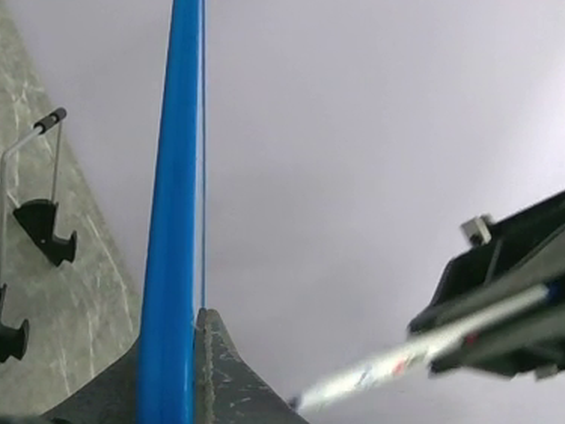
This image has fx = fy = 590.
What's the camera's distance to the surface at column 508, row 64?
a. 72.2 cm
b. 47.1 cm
a
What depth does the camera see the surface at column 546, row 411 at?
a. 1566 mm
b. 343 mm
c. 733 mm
c
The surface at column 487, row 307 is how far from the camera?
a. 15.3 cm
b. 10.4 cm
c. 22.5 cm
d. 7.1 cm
c
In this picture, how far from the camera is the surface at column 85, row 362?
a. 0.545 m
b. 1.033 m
a
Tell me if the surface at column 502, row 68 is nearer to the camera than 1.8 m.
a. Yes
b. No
a
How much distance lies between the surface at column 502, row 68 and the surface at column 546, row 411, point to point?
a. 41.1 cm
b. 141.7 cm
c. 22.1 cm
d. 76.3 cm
a
